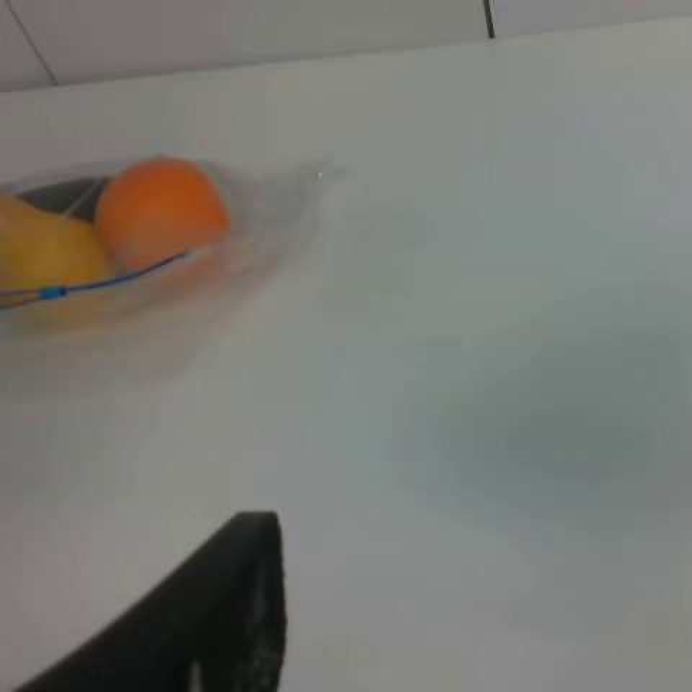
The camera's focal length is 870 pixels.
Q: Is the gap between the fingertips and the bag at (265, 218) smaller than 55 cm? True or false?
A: True.
